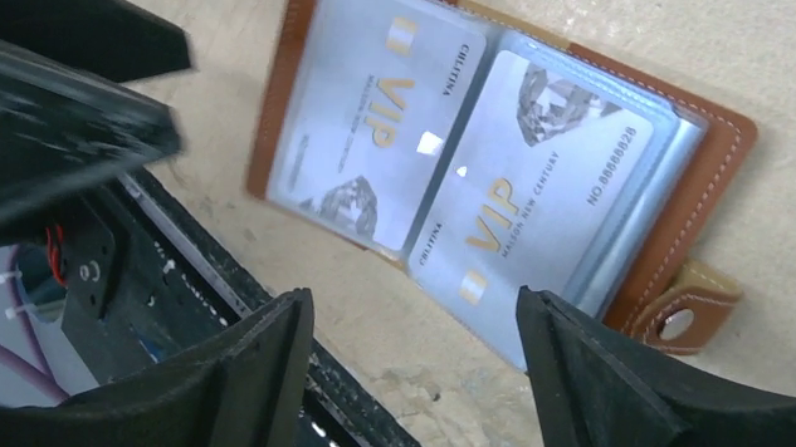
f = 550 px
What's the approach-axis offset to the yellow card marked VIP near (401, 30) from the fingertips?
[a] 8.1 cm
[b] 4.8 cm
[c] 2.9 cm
[a] 8.1 cm
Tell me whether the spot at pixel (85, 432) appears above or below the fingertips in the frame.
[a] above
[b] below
[b] below
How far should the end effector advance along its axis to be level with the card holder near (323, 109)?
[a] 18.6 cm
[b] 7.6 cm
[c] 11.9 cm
[b] 7.6 cm
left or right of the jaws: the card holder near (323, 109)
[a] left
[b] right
[a] left
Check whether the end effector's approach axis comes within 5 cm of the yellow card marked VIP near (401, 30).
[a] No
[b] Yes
[b] Yes
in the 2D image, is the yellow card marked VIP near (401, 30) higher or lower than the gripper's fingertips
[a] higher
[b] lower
[a] higher
